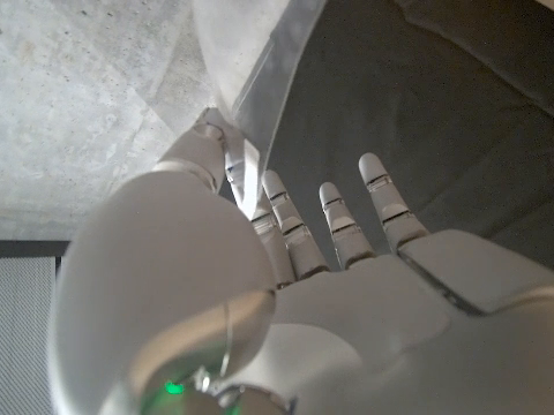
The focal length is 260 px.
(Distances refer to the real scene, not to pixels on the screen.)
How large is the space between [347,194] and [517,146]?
0.916ft

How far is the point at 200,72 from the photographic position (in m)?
0.895

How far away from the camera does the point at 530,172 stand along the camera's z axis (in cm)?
36.8

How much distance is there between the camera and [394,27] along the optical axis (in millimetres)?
537

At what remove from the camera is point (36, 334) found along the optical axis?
1003 mm

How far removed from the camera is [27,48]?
0.673 m

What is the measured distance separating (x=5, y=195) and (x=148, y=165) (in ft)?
1.538

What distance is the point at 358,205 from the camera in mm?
539

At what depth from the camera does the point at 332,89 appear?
0.628 m

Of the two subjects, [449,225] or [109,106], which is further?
[109,106]

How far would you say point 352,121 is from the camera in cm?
57.6

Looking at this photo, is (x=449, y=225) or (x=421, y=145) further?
(x=421, y=145)

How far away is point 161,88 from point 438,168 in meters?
0.856

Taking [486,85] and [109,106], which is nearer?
[486,85]

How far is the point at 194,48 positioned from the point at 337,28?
45.8 centimetres

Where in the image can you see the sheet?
(267, 81)

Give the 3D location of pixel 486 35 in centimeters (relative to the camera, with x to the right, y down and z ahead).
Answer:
(34.7, -26.2, 42.4)

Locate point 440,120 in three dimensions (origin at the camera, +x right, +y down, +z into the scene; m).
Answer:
(0.291, -0.142, 0.454)
